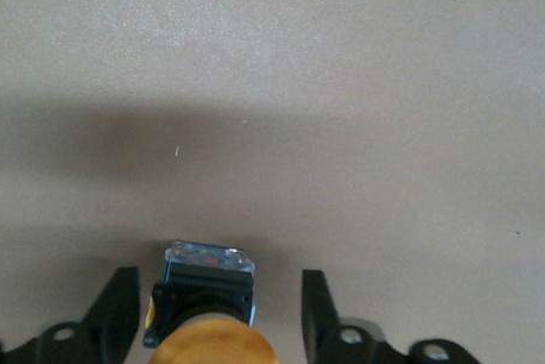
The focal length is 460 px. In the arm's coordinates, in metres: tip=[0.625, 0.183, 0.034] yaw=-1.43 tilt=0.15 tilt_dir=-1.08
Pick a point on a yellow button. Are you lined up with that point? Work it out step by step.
Yellow button: at (211, 363)
Where the gripper would land: (223, 294)
Gap right in the image ≈ -0.007 m
Gap up in the image ≈ -0.003 m
Image right, in the arm's axes = (cos(yaw), sin(yaw)) = (cos(-1.43), sin(-1.43)) = (0.140, -0.990)
Image up, in the arm's axes = (-sin(yaw), cos(yaw)) = (0.990, 0.140)
Move = gap right * image right + gap up * image up = -0.007 * (0.140, -0.990) + (-0.003) * (0.990, 0.140) = (-0.004, 0.007) m
Goal = tip + move = (0.625, 0.183) + (-0.004, 0.007) = (0.621, 0.190) m
Distance to move = sqrt((-0.004)^2 + 0.007^2) = 0.008 m
Lined up (within 0.02 m)? 0.008 < 0.02, so yes
